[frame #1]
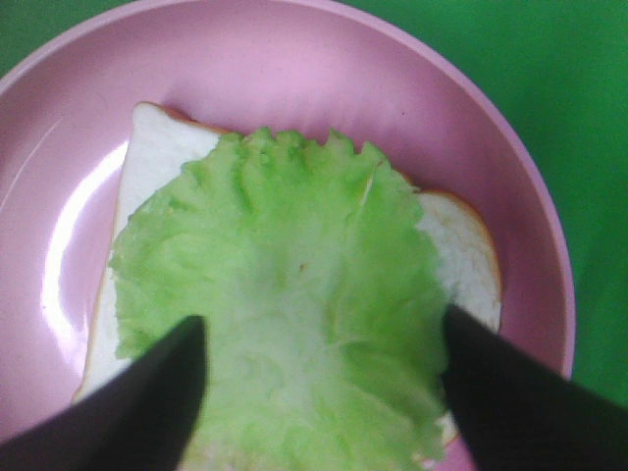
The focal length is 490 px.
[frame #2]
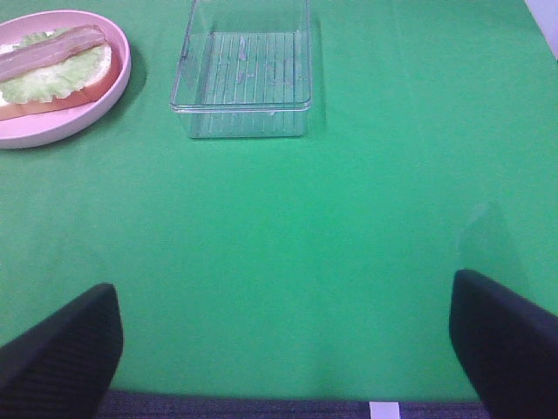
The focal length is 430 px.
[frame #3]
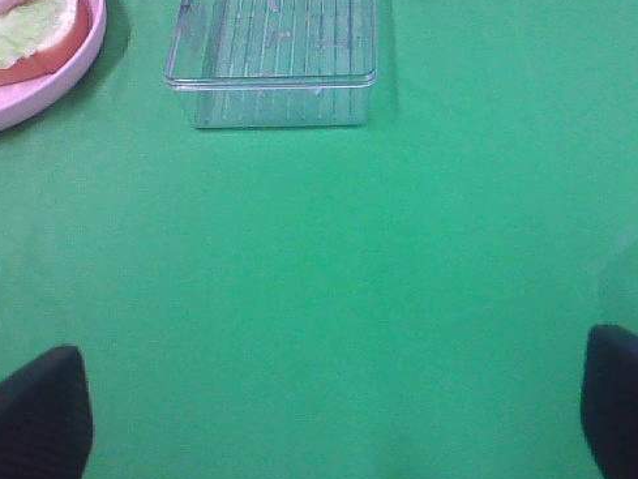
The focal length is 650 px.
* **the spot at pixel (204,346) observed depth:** 35.2 centimetres
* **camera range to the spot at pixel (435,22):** 47.7 centimetres
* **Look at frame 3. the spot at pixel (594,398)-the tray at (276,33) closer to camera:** The spot at pixel (594,398)
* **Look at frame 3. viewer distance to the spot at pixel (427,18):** 48.0 centimetres
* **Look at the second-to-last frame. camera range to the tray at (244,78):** 48.2 centimetres
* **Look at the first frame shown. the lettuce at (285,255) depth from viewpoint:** 15.2 centimetres
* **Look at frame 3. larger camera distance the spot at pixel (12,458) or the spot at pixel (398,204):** The spot at pixel (398,204)
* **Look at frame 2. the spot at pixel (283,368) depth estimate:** 31.0 centimetres
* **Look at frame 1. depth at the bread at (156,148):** 15.5 centimetres
